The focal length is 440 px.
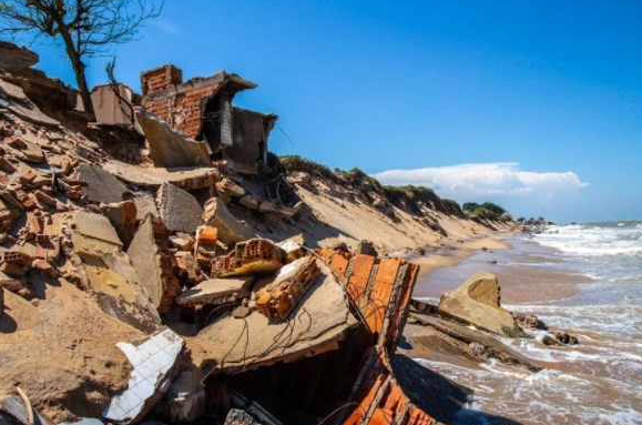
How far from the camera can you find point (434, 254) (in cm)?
2319

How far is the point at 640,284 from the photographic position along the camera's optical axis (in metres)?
14.6

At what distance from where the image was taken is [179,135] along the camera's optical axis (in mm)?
9907

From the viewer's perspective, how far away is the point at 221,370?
161 inches

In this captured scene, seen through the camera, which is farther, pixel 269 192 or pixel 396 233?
pixel 396 233

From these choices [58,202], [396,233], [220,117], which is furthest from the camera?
[396,233]

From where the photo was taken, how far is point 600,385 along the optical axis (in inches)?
249

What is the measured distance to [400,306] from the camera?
16.2 ft

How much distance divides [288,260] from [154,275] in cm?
154

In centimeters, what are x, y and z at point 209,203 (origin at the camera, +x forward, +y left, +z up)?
(699, 176, 14)

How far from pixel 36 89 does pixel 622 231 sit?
63335 millimetres

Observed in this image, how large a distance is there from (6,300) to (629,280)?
18345 millimetres

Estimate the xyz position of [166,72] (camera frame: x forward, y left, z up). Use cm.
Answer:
(1379, 480, 436)

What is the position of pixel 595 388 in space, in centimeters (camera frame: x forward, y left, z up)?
(620, -394, -252)

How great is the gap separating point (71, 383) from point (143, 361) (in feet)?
1.84

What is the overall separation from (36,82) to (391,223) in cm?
2175

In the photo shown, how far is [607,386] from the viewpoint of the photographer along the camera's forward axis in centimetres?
628

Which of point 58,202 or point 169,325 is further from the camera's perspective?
point 58,202

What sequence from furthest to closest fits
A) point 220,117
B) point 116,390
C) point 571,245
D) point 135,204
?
point 571,245 → point 220,117 → point 135,204 → point 116,390

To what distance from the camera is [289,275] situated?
4796 mm

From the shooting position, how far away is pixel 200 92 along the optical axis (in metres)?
12.9

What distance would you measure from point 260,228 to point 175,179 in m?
4.01
